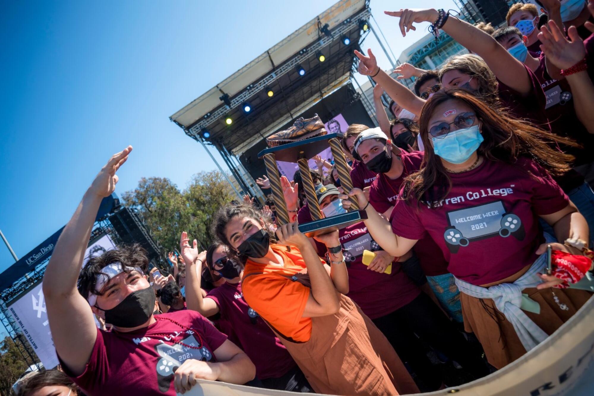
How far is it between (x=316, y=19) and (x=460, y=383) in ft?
36.2

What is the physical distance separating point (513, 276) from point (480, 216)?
14.5 inches

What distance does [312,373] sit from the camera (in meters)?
1.98

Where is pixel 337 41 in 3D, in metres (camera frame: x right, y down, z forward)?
(1.61, -6.16, 12.40)

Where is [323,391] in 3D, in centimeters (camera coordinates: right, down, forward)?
(16, 120, 195)

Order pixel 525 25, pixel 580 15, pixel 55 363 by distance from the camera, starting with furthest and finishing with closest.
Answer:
pixel 55 363
pixel 525 25
pixel 580 15

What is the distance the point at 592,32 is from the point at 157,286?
4.71 metres

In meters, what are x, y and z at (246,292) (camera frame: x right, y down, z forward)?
(-0.31, 0.59, 1.97)

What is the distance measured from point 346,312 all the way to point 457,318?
1406 mm

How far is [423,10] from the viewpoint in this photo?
7.77 feet

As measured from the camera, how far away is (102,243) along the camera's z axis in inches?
409

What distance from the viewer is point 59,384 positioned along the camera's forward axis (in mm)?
1891

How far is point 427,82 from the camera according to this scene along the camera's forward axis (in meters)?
3.58

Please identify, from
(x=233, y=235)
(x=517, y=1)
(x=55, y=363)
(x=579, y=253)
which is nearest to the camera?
(x=579, y=253)

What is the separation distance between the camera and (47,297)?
56.6 inches

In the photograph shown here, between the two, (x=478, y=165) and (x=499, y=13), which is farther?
(x=499, y=13)

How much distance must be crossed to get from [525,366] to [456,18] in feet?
7.46

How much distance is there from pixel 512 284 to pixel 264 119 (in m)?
14.9

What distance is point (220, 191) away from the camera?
1005 inches

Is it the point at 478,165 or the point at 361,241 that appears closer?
the point at 478,165

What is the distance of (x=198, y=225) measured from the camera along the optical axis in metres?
23.6

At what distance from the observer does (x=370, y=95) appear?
37469mm

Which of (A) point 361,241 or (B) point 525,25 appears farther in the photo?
(B) point 525,25
